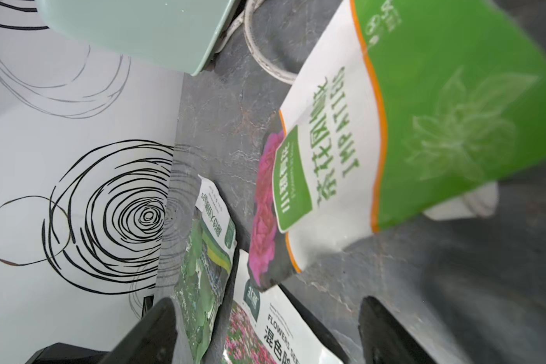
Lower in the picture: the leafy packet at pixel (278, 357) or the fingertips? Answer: The leafy packet at pixel (278, 357)
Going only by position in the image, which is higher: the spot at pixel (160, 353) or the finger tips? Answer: The finger tips
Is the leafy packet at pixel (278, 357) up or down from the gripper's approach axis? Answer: Down
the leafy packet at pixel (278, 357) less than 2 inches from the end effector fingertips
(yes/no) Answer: No
